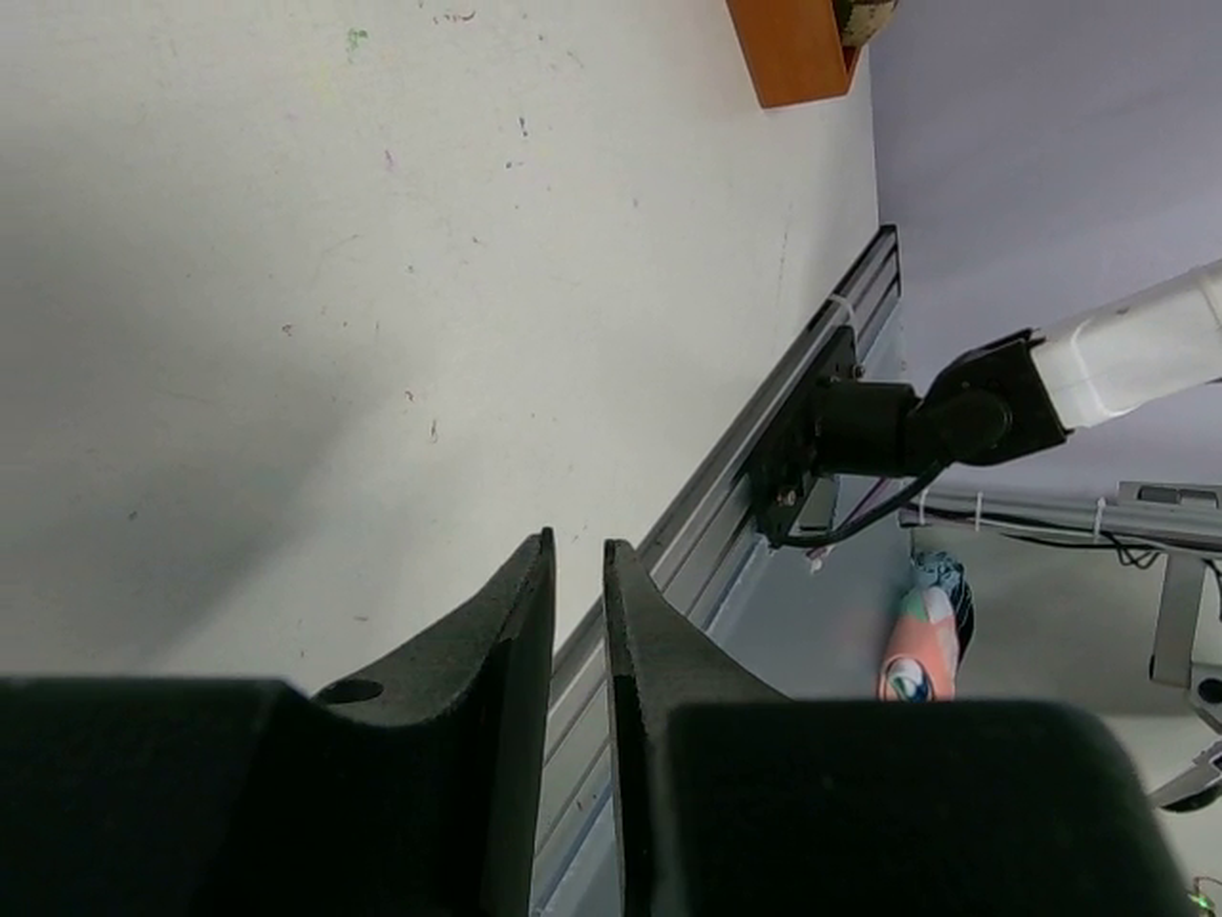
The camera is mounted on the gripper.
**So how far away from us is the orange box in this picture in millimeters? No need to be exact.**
382 mm

